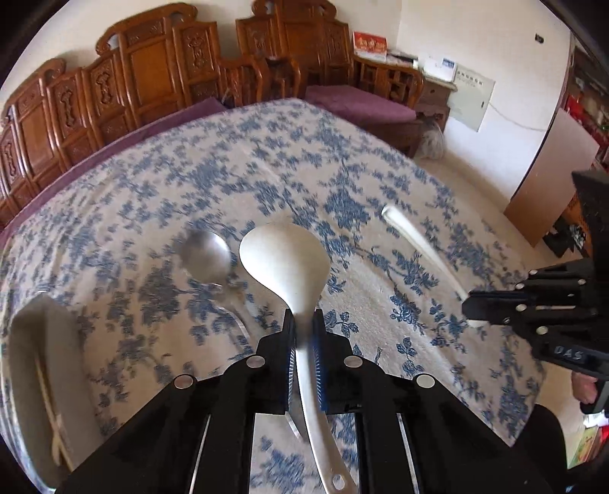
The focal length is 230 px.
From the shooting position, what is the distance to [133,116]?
72.1 cm

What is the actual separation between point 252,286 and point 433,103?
1.57 m

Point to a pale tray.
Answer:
[41,361]

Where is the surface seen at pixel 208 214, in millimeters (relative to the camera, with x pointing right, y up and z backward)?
(-116, 54, -263)

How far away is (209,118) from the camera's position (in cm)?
46.5

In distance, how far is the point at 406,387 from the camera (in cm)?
6.5

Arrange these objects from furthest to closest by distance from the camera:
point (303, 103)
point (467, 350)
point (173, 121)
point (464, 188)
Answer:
point (464, 188) > point (173, 121) > point (303, 103) > point (467, 350)

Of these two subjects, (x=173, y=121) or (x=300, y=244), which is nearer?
(x=300, y=244)

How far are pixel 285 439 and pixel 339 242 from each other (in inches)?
7.60

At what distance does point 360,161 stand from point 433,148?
1.40m

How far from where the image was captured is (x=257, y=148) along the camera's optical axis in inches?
14.28

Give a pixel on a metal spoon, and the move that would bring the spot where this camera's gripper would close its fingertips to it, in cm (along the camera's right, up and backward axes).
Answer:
(207, 256), offset (-8.4, 3.7, -6.0)

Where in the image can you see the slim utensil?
[418,247]

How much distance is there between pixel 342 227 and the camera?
10.16 inches

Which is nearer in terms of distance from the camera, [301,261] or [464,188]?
[301,261]

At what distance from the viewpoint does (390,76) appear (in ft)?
3.01

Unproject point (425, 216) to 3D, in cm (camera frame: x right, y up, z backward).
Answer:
(16.2, 5.6, -27.9)

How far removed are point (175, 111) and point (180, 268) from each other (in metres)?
1.07

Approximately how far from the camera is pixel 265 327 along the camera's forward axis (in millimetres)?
187

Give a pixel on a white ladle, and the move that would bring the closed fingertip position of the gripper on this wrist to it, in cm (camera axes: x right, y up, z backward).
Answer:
[283, 262], offset (-1.2, 3.3, -0.2)

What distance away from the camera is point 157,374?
0.15 metres
